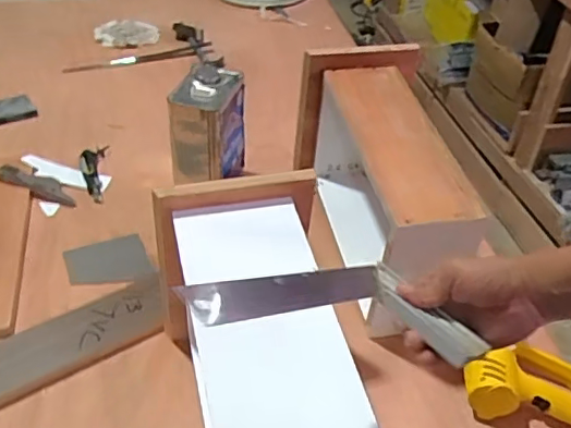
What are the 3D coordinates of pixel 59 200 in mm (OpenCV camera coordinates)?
(-456, -26, 1243)

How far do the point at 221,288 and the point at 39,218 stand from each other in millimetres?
847

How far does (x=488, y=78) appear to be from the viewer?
6.381 ft

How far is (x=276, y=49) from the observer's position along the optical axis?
6.053ft

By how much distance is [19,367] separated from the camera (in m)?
0.93

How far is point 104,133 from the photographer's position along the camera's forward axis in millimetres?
1472

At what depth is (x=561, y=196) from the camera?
1.64 metres

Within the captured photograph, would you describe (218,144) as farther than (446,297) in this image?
Yes

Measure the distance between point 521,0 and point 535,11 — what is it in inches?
2.08

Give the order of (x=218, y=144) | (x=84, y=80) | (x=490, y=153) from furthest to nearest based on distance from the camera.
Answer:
(x=490, y=153) → (x=84, y=80) → (x=218, y=144)

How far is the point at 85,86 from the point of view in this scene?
1633mm

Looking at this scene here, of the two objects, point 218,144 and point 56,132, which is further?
point 56,132

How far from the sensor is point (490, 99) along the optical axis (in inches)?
76.26

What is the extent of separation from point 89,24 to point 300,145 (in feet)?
3.38

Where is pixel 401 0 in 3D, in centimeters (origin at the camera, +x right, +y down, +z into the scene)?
(47.5, -87.5, 255.4)

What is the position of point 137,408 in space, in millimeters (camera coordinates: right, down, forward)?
(-216, 285, 904)

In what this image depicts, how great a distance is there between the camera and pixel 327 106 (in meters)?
1.17

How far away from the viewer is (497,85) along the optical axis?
6.275 ft

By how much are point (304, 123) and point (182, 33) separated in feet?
2.64

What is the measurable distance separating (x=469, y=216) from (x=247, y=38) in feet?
3.92

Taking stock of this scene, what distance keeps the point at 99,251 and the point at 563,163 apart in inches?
47.68

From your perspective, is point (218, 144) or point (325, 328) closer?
point (325, 328)

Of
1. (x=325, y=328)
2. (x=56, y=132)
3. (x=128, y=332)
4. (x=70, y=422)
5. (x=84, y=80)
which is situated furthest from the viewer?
(x=84, y=80)
